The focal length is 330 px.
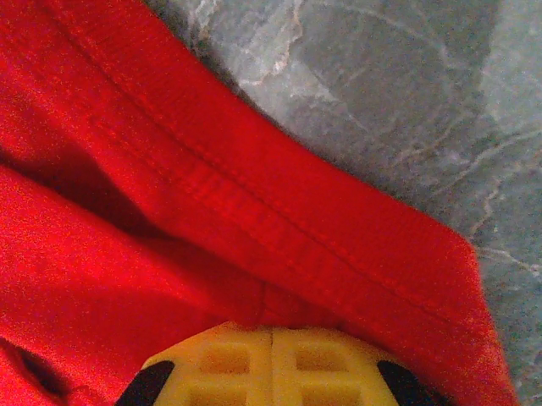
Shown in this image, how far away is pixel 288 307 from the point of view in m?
0.075

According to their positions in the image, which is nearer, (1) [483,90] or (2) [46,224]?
(1) [483,90]

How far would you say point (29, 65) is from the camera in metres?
0.065

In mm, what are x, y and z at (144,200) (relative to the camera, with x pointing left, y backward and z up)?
(28, -70, 0)

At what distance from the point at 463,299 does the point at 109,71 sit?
8.3cm

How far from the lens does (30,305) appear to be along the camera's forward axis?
0.297ft

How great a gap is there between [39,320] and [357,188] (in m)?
0.094

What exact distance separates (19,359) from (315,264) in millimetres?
110

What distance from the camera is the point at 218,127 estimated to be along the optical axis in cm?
6.6

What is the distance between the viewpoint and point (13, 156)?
77mm

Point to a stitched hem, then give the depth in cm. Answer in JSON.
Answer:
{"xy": [255, 211], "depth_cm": 6.7}

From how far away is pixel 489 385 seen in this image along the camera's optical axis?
0.069 m

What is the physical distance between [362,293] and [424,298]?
12mm

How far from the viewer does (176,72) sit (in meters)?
0.064

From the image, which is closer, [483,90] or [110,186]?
[483,90]

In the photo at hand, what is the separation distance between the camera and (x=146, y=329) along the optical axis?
0.287ft

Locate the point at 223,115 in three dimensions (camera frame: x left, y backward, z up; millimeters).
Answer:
(10, -65, 17)
